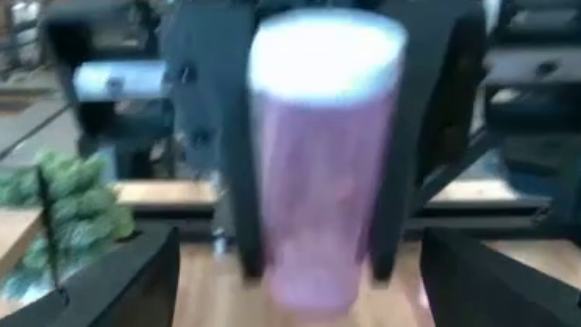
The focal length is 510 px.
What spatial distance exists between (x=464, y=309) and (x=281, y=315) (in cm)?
39.8

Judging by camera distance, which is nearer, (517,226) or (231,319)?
(231,319)

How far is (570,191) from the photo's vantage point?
59.9 cm

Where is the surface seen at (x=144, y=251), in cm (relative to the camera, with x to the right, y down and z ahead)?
(-2.6, 1.5, 8.8)

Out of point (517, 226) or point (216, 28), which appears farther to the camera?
point (517, 226)

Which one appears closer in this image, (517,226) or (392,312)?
(392,312)

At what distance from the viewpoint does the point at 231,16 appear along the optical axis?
15.5 centimetres

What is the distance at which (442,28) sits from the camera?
148mm

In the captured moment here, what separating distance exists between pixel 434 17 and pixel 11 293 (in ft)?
1.366

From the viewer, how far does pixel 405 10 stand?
152mm

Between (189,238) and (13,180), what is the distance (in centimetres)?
22.3

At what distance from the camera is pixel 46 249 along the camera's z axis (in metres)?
0.405

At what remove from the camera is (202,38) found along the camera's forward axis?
153mm

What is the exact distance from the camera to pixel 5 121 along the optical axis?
12.438ft

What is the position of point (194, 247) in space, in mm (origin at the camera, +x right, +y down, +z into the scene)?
(-112, 97, 580)

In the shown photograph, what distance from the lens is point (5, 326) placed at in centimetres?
6.1

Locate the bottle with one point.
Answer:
(319, 158)
